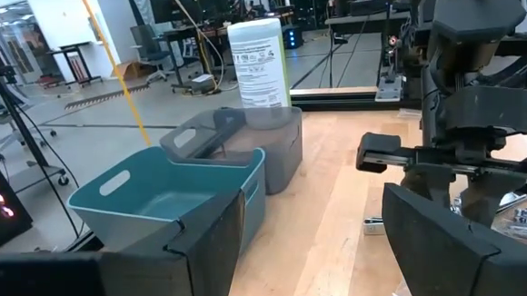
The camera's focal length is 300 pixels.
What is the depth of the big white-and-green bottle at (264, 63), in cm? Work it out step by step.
Real size ≈ 10.1 cm
Edges: (234, 67), (285, 61)
Size in the image = sqrt((285 - 234)^2 + (67 - 61)^2) = 51 px
Distance = focal length * real size / size in the image = 300 * 10.1 / 51 = 59.4 cm
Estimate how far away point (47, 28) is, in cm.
521.0
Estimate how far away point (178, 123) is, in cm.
331.0
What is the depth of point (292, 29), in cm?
501.9
